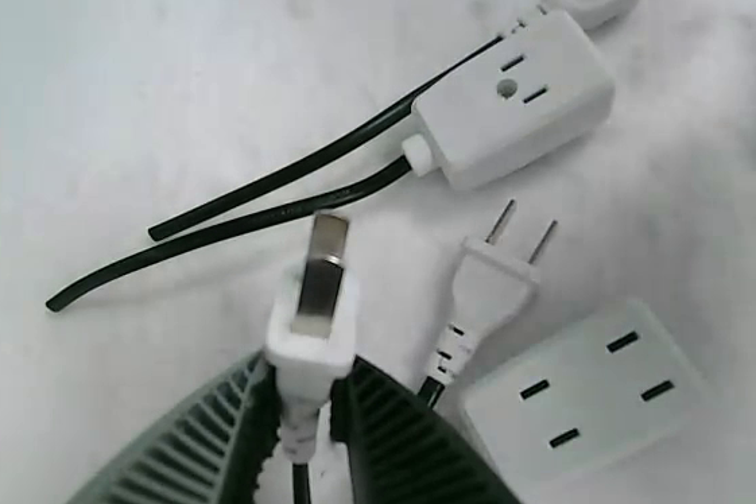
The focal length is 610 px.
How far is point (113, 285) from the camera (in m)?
0.202
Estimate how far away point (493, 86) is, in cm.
16.5
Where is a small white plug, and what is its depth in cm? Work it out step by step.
Location: (493, 287)
Edge pixels: (453, 284), (524, 306)
Size in the image = sqrt((524 - 453)^2 + (306 - 284)^2) = 74 px
Real size ≈ 1.9 cm
Distance = focal length * real size / size in the image = 610 * 1.9 / 74 = 15.7 cm
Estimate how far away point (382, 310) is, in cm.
17.2
